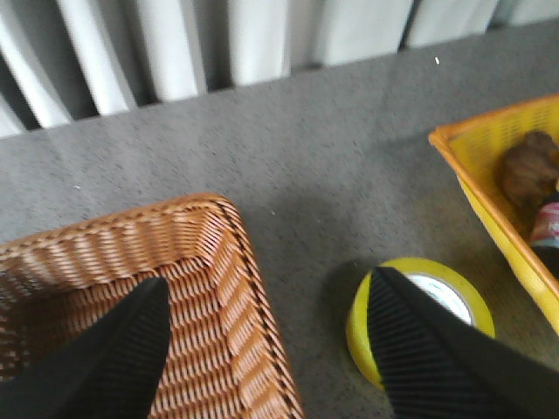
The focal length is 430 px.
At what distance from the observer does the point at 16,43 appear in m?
0.453

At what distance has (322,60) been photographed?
2.080ft

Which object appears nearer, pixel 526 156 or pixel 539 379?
pixel 539 379

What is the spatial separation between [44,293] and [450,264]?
38.8 cm

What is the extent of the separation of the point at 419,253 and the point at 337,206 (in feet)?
0.327

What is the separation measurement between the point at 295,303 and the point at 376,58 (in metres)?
0.401

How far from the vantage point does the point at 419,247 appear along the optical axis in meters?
0.448

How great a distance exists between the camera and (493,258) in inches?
17.22

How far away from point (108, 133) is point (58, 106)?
2.64 inches

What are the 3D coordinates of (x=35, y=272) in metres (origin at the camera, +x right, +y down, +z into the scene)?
(-0.216, 0.073, 0.381)

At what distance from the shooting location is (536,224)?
1.477ft

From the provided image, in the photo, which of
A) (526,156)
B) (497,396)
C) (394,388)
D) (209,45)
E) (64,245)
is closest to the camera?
(497,396)

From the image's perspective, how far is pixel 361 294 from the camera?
0.362 metres

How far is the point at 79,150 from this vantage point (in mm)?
523

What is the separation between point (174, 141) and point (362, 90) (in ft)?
0.876

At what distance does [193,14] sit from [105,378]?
19.23 inches

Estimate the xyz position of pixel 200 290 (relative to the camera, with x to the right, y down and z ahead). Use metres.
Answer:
(-0.075, 0.094, 0.404)

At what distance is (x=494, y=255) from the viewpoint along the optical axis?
0.440 meters

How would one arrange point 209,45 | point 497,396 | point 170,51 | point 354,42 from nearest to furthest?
point 497,396
point 170,51
point 209,45
point 354,42

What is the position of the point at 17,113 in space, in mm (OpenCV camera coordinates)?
(-326, -96, 537)

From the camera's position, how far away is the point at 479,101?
1.918 ft

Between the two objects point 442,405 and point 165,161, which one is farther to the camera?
point 165,161
